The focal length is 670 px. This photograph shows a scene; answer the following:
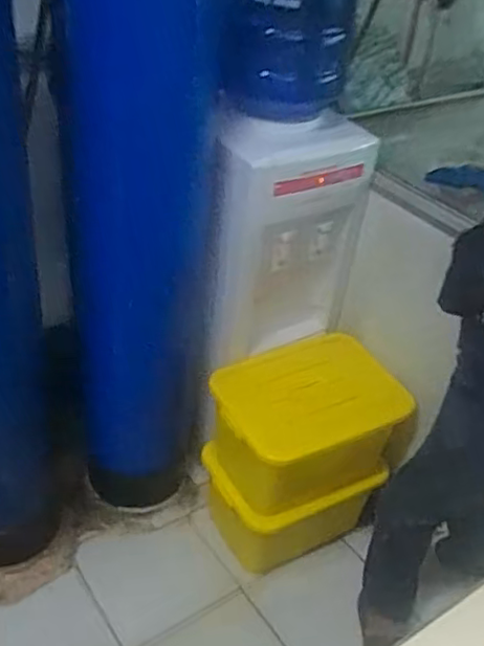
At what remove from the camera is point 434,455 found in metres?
1.21

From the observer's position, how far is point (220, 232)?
4.739 ft

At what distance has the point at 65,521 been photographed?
1709mm

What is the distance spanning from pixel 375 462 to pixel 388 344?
28.0 cm

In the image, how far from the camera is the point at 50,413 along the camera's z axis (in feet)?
5.66

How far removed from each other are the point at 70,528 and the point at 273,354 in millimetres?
710

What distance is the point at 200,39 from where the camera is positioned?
126.6cm

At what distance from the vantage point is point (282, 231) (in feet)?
4.63

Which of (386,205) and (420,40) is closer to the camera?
(386,205)

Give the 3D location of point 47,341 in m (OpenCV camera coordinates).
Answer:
(-0.498, 0.049, 1.687)

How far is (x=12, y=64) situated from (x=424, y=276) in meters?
1.00

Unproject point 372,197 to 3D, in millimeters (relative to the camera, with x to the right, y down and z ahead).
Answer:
(281, -270, 1456)

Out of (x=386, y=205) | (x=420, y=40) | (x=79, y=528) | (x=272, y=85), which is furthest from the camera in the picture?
(x=420, y=40)

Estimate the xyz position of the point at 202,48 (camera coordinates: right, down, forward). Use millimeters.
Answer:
(-75, -521, 1279)

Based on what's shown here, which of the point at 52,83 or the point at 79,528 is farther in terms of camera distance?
the point at 79,528

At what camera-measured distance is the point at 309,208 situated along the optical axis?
138.4 centimetres

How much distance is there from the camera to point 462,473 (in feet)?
3.93

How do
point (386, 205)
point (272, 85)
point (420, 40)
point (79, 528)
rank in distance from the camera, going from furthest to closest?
1. point (420, 40)
2. point (79, 528)
3. point (386, 205)
4. point (272, 85)

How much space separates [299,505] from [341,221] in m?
0.66

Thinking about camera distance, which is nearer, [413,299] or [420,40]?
[413,299]

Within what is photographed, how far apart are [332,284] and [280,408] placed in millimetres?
318

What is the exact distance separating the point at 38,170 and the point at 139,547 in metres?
0.97

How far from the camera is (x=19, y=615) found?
5.034ft
